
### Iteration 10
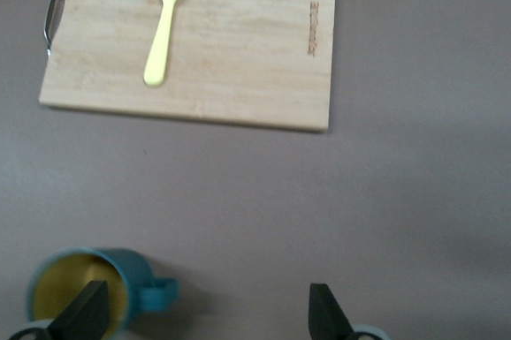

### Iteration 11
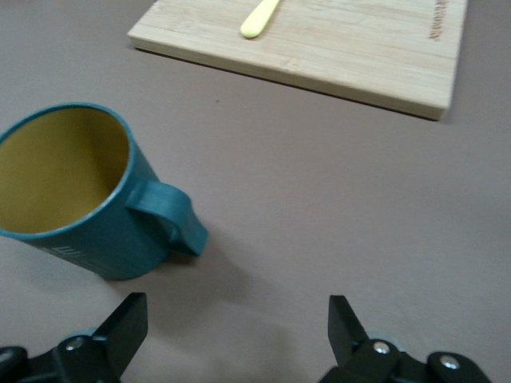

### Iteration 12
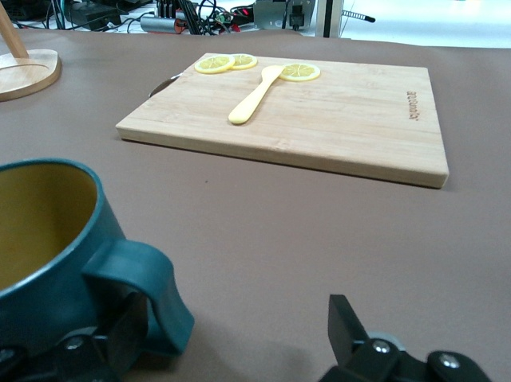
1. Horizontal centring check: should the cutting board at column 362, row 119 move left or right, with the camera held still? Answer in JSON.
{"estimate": "left"}
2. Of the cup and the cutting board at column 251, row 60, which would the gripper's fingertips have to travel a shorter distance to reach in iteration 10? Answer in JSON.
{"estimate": "cup"}
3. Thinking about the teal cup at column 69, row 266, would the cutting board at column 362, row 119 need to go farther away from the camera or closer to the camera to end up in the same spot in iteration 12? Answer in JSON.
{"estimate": "closer"}
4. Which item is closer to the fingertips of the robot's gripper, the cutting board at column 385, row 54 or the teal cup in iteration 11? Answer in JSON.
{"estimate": "teal cup"}
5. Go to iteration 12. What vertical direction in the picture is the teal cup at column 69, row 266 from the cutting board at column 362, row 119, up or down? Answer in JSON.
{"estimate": "down"}
